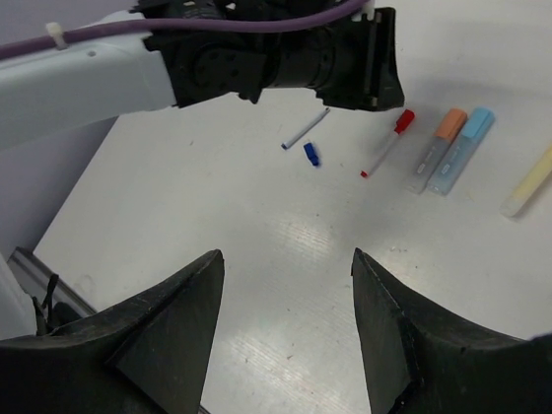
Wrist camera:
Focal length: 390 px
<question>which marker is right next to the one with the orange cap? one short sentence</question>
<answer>The marker with the light blue cap is right next to it.</answer>
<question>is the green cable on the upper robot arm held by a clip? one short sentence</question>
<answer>The cable on the upper arm is purple, not green, and there is a pale clip or tie on it.</answer>
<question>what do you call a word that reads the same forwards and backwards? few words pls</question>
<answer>A palindrome</answer>
<question>How far off is the bare white pen at pixel 305,129 from whoever took this picture? I need it in m. Return JSON.</question>
<answer>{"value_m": 0.570}</answer>
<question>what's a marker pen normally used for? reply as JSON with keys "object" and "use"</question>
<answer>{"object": "marker pen", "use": "writing or drawing"}</answer>
